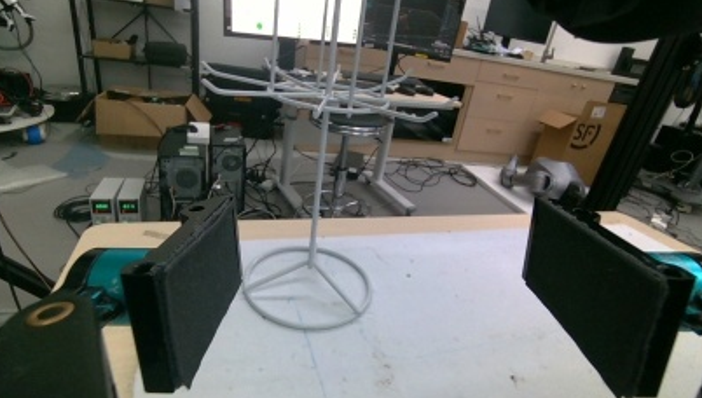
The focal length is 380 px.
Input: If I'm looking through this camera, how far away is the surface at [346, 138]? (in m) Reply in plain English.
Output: Somewhere near 1.6 m.
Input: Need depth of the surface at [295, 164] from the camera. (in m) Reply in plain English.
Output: I'd say 2.5 m.
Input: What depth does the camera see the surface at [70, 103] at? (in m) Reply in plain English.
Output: I'd say 2.5 m.
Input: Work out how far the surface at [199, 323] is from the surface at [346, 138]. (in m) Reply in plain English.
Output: Around 1.5 m, point to point.
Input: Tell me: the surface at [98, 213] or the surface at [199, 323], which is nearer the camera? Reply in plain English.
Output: I'd say the surface at [199, 323].
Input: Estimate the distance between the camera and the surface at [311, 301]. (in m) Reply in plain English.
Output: It's about 0.4 m away.
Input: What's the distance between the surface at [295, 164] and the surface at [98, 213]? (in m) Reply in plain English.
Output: About 1.2 m apart.
